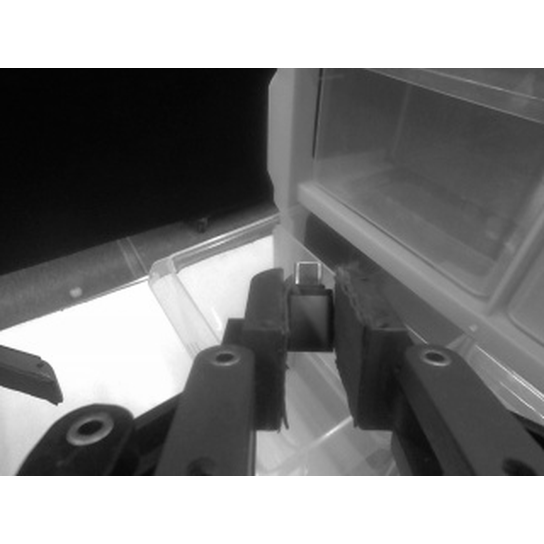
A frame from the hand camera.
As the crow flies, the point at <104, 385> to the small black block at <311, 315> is 12.8 inches.
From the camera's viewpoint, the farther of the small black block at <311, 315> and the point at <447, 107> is the point at <447, 107>.
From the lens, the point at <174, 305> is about 6.7 inches away.
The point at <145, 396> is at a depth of 13.6 inches.
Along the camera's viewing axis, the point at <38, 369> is 7.1 inches out.
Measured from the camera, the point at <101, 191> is 45.7 inches away.
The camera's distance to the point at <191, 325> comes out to 6.3 inches.
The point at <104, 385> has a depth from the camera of 13.9 inches.
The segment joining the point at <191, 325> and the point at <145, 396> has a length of 8.8 inches.
